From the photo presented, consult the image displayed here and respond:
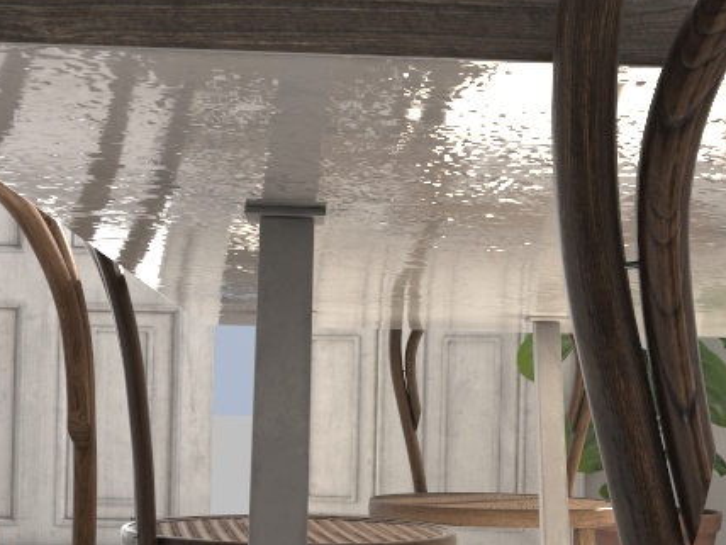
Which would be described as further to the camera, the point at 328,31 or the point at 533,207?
the point at 533,207

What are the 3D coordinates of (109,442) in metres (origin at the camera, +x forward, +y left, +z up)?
(4.75, 0.80, -0.54)

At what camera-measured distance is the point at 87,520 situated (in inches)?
59.5

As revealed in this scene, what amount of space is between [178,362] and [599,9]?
4.28 metres

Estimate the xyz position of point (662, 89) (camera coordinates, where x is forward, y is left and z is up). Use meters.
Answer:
(0.55, -0.11, 0.07)

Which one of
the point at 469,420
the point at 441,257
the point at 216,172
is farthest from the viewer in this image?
the point at 469,420

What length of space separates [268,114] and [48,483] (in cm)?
419

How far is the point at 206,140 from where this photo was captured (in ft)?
2.51

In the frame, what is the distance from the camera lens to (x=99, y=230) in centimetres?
120

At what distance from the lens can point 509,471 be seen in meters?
4.83

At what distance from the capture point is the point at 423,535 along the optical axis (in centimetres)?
193

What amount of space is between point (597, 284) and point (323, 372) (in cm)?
455

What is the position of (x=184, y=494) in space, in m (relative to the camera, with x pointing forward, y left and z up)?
(4.72, 0.56, -0.70)

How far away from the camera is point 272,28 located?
1.87ft

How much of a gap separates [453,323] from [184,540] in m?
0.85

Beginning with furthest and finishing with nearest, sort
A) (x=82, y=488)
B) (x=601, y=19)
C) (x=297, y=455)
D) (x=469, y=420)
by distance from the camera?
(x=469, y=420) → (x=82, y=488) → (x=297, y=455) → (x=601, y=19)

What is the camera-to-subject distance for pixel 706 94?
548 millimetres

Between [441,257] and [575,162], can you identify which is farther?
[441,257]

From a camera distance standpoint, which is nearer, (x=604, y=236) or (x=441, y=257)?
(x=604, y=236)

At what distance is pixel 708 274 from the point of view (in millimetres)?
1462

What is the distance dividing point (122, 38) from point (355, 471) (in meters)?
4.50

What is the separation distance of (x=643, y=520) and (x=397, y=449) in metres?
4.41

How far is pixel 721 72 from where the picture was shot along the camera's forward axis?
1.80 feet
